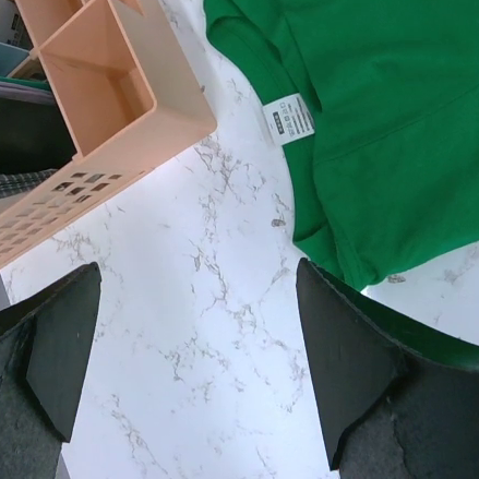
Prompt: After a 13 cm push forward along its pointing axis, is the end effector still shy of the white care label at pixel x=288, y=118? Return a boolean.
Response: True

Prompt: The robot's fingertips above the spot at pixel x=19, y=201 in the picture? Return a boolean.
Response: False.

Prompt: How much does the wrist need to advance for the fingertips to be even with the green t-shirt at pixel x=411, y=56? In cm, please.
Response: Close to 15.3 cm.

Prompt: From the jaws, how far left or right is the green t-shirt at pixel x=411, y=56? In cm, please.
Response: 12.6 cm to the right, more or less.

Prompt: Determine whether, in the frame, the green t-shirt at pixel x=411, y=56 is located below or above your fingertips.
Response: The green t-shirt at pixel x=411, y=56 appears above the fingertips in the frame.

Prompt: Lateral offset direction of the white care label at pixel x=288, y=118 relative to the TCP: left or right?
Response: I'd say right.

